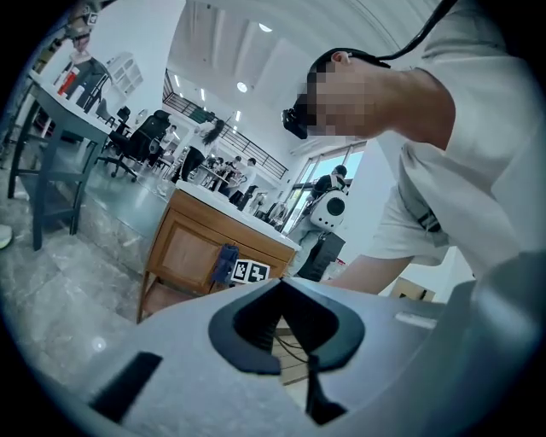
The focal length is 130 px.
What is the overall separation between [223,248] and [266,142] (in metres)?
7.309

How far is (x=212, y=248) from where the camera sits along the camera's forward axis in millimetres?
468

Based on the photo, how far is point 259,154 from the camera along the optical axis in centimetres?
650.3

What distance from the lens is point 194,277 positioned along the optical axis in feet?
1.476

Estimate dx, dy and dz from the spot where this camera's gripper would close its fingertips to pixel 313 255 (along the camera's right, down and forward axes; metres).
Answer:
(0.596, 0.590, 1.841)

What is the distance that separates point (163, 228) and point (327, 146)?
20.419 feet

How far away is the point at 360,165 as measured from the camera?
308.3cm

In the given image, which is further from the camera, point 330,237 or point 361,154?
point 361,154

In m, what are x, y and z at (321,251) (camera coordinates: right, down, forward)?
(0.706, 0.560, 1.889)

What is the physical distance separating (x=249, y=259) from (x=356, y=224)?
8.902 ft

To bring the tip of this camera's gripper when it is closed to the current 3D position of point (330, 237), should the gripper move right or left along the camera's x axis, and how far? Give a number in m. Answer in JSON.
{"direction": "right", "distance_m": 0.861}

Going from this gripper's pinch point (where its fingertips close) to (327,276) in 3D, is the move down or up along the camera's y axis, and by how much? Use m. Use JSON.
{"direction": "down", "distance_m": 0.809}

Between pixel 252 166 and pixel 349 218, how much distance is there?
2742 mm

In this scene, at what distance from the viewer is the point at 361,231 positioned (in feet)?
7.655

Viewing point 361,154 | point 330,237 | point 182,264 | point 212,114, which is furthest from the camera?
point 212,114

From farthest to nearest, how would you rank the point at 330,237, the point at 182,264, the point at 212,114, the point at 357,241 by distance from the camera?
the point at 212,114
the point at 357,241
the point at 330,237
the point at 182,264

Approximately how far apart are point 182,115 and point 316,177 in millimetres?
7039

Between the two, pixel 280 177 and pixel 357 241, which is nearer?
pixel 357 241

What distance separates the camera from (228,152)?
5.830 meters

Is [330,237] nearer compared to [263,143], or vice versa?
[330,237]

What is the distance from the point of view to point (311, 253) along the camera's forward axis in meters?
1.990

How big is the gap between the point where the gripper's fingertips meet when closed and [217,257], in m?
0.453

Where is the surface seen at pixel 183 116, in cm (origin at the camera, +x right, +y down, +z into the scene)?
(-442.9, -478.1, 448.7)

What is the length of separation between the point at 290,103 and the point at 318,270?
276.75 inches

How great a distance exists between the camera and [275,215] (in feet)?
17.120

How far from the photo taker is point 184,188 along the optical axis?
1.293 feet

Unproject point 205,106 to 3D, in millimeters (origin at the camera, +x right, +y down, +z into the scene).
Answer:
(-3785, -5874, 5143)
